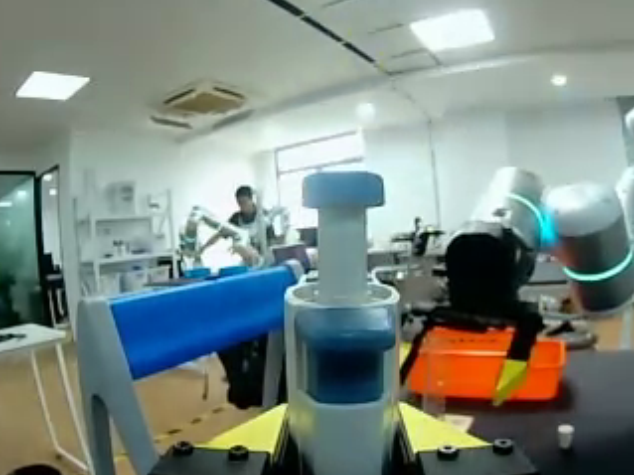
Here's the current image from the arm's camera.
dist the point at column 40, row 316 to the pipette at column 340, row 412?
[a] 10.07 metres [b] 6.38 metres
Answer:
b
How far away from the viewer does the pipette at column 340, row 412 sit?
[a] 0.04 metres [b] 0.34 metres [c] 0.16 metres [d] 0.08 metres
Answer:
d
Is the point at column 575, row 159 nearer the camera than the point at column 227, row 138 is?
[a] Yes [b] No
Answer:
a
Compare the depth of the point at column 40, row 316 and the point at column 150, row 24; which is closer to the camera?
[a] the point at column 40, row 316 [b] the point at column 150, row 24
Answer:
b
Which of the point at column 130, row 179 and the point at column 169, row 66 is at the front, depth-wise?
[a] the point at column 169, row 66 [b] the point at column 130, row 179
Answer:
a
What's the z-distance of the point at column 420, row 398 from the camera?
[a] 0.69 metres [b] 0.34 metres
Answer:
a
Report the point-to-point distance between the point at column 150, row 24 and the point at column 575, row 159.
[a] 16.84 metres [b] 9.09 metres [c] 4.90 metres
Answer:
c
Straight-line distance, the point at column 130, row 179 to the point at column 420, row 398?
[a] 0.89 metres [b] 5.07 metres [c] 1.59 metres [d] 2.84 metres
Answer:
b
